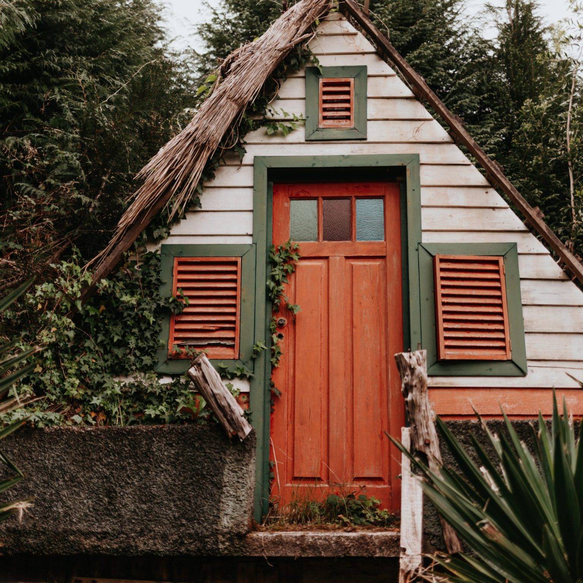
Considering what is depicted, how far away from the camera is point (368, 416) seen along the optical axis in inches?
144

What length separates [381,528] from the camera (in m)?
3.24

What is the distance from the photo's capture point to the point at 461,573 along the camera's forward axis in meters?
1.92

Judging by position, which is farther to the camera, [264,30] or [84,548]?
[264,30]

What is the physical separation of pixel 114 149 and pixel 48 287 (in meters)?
1.46

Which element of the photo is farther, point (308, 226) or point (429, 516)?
point (308, 226)

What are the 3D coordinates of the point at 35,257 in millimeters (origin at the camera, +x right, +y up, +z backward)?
(-1785, 237, -3730)

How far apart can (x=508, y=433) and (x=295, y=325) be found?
154cm

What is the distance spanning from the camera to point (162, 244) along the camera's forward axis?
3777 millimetres

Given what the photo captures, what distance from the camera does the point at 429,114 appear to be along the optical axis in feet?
12.9

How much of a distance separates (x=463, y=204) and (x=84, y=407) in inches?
113

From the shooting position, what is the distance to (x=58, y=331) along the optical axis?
3.41 meters

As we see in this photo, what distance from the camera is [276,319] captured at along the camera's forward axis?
3.79 meters

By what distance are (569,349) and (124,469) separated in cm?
289

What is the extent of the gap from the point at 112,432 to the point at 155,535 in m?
0.63

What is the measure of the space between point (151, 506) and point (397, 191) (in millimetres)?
2684

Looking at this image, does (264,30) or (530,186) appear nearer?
(530,186)

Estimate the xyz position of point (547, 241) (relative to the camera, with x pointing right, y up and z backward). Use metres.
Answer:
(1.70, 0.33, -3.55)

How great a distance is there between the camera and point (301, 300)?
12.6 ft

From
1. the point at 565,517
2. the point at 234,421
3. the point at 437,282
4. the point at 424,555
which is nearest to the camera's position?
the point at 565,517

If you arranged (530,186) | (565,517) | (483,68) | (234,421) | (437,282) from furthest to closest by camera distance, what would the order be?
(483,68) > (530,186) > (437,282) > (234,421) > (565,517)

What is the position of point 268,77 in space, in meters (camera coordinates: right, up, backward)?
(-0.17, 1.59, -3.98)

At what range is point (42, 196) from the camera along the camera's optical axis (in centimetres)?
420
